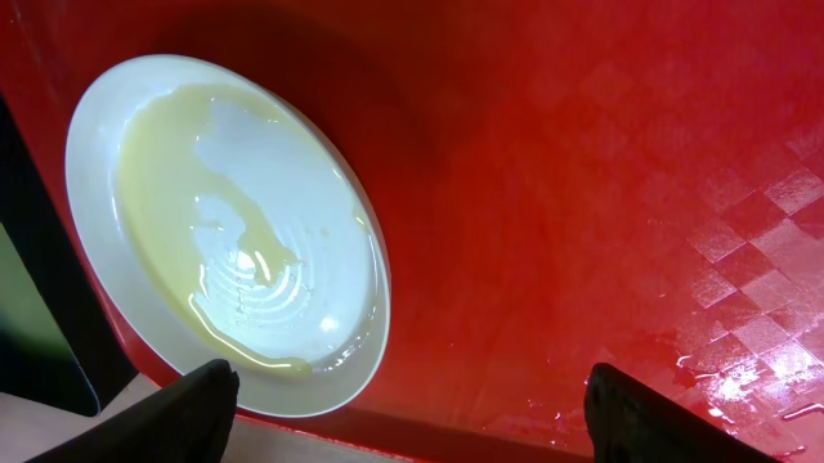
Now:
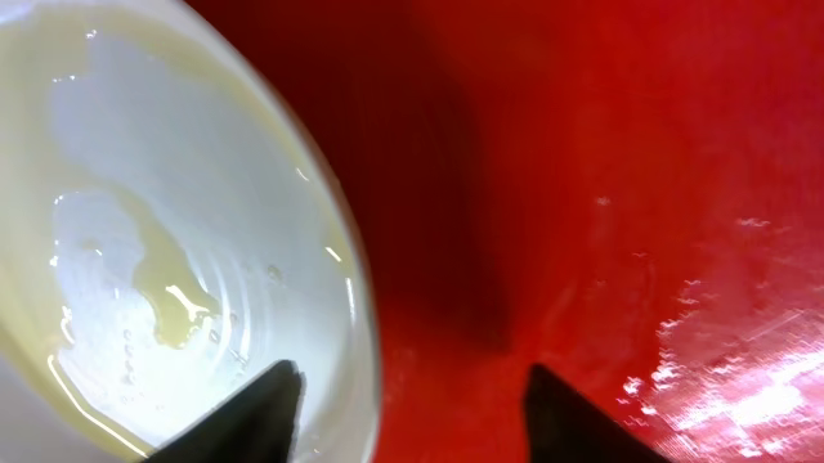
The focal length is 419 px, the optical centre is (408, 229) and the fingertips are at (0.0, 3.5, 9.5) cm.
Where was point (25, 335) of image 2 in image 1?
[174, 285]
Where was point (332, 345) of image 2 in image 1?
[363, 279]
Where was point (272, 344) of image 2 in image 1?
[327, 280]
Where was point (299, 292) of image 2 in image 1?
[340, 245]
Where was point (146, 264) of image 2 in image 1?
[247, 234]
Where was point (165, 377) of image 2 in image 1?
[262, 307]
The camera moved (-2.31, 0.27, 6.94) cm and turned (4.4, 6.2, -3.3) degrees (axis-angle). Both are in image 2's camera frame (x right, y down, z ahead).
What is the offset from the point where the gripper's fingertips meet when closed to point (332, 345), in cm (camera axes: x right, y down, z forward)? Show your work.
In image 1: (363, 279)
Lens distortion: small
Corrected for the turn = (363, 279) rotated by (-4.4, -6.2, 3.3) degrees = (312, 309)
Shift in y = 309 - 345 = -36 px
Pixels from centre = 309 - 229 = 80 px
Depth = (focal length · move down - pixels from centre · move ahead) / shift = (419 · 0.27 - 80 · 6.94) / (-36) = (113.13 - 555.2) / (-36) = -442.07 / (-36) = 12.3 cm
Right of the camera = (x - centre x) · depth / focal length = (332 - 408) · 12.3 / 419 = -2.2 cm
Down from the camera = (y - centre y) · depth / focal length = (345 - 229) · 12.3 / 419 = 3.4 cm
Offset = (right, down, depth) - fingertips = (-2.2, 3.4, 12.3) - (0.0, 3.5, 9.5) = (-2.2, -0.1, 2.8) cm
Is that point where the fingertips would close? no
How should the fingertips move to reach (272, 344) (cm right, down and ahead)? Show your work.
In image 1: (327, 280)
Lens distortion: small
Corrected for the turn = (327, 280) rotated by (-4.4, -6.2, 3.3) degrees = (274, 309)
Shift in y = 309 - 344 = -35 px
Pixels from centre = 309 - 229 = 80 px
Depth = (focal length · move down - pixels from centre · move ahead) / shift = (419 · 0.27 - 80 · 6.94) / (-35) = (113.13 - 555.2) / (-35) = -442.07 / (-35) = 12.6 cm
Right of the camera = (x - centre x) · depth / focal length = (272 - 408) · 12.6 / 419 = -4.1 cm
Down from the camera = (y - centre y) · depth / focal length = (344 - 229) · 12.6 / 419 = 3.5 cm
Offset = (right, down, depth) - fingertips = (-4.1, 3.5, 12.6) - (0.0, 3.5, 9.5) = (-4.1, 0.0, 3.1) cm
Is that point where the fingertips would close? no
